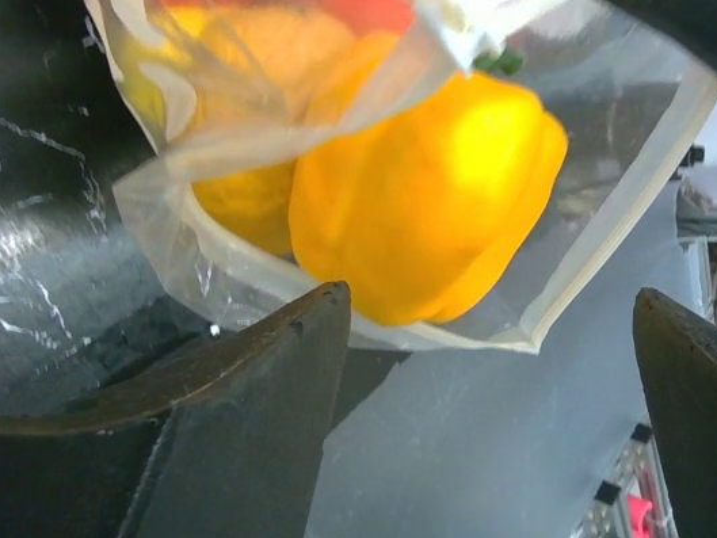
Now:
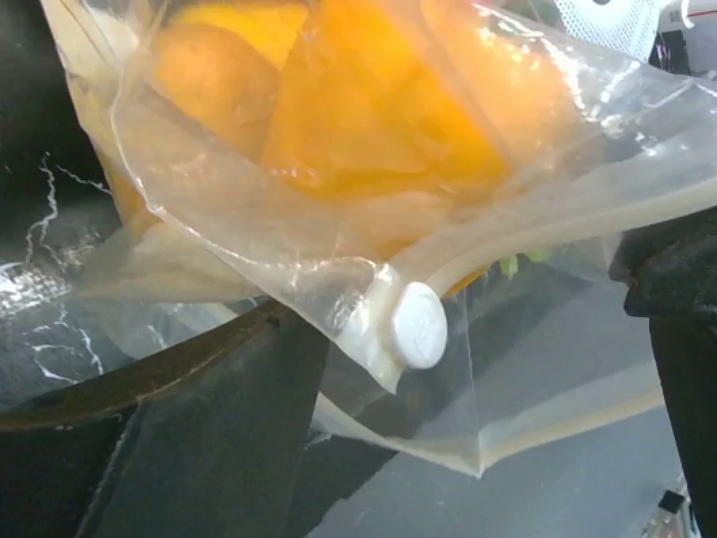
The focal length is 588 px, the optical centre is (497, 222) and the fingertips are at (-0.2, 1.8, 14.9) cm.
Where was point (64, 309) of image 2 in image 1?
[17, 262]
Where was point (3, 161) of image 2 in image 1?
out of view
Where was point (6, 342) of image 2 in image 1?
out of view
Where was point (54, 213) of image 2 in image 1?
out of view
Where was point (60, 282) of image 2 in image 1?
[9, 233]
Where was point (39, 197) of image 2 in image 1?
out of view
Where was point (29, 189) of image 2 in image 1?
out of view
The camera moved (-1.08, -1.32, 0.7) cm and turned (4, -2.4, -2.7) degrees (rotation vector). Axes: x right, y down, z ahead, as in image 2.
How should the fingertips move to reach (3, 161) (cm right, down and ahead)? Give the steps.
Match in image 1: out of view, so can't triangulate
Depth by eye ≈ 24.3 cm
Right of the camera ≈ -20.8 cm
Down from the camera ≈ -2.6 cm
From the fingertips = (right, down, depth) - fingertips = (-20.8, -2.6, 24.3) - (-0.2, 1.8, 14.9) = (-20.6, -4.4, 9.4) cm
Between the fingers? no
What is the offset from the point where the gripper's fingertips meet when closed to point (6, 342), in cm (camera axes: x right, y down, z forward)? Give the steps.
Match in image 1: out of view, so can't triangulate
Depth by eye ≈ 25.0 cm
Right of the camera ≈ -21.3 cm
Down from the camera ≈ 5.2 cm
From the fingertips = (right, down, depth) - fingertips = (-21.3, 5.2, 25.0) - (-0.2, 1.8, 14.9) = (-21.1, 3.4, 10.1) cm
Between the fingers? no
